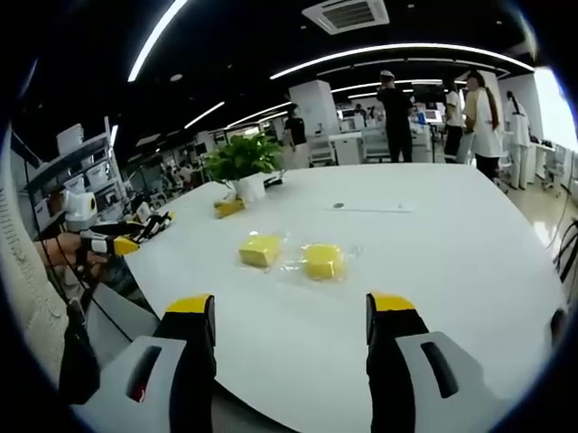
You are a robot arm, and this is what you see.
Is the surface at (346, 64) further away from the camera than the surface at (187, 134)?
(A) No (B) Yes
A

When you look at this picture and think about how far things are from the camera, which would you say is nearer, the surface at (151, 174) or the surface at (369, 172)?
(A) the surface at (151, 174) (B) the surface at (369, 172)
B

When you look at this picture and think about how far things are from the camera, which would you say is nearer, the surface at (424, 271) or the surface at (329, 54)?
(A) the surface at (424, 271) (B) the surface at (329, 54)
A

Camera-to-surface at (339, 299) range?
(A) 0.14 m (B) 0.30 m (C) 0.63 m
B

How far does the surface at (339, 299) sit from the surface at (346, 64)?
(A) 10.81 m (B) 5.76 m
B

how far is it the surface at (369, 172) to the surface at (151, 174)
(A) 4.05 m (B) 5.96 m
B

